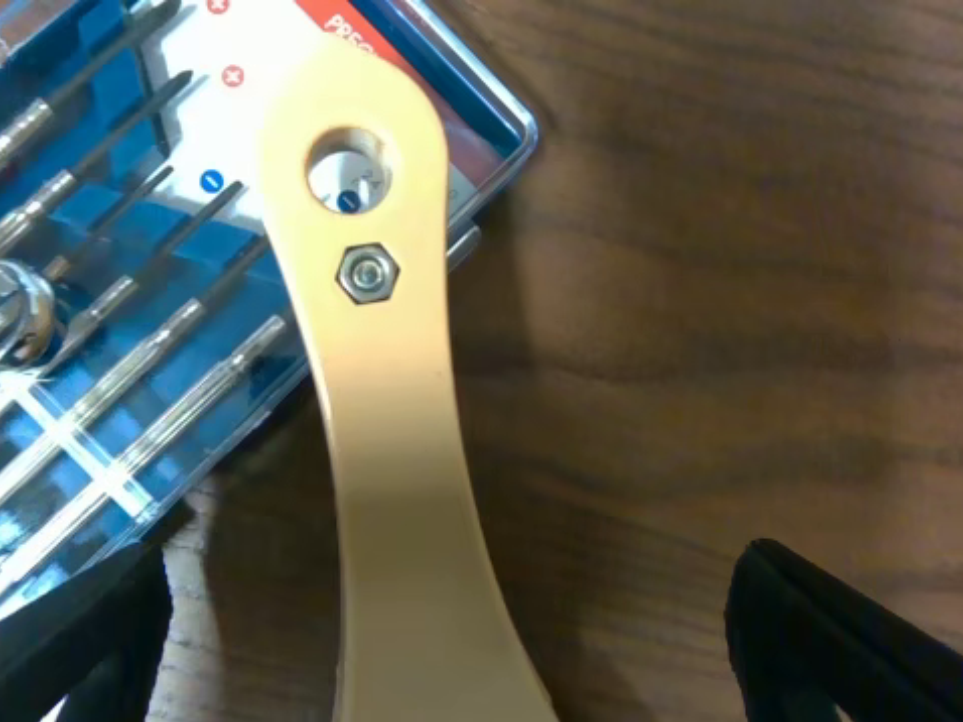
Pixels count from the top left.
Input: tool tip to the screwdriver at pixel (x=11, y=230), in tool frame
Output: 0.065 m left, 0.047 m up, 0.030 m forward
